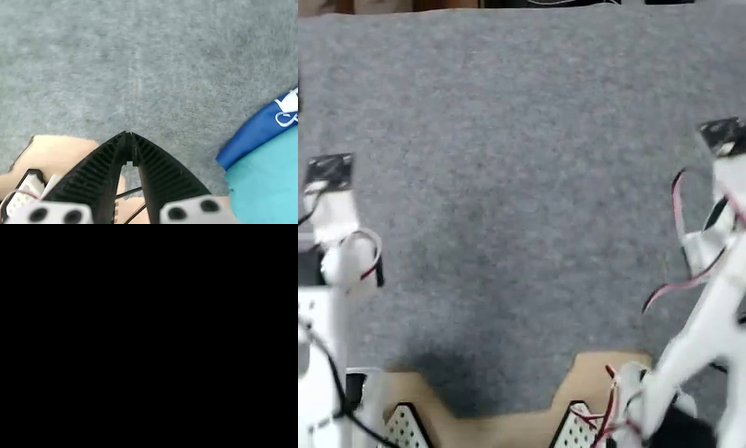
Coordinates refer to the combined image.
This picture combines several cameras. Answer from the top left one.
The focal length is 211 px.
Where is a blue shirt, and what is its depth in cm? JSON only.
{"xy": [260, 135], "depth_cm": 25.6}
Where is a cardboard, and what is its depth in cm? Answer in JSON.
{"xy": [61, 149], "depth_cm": 25.8}
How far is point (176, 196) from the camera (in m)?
0.085
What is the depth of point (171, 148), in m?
0.269
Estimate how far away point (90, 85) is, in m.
0.236
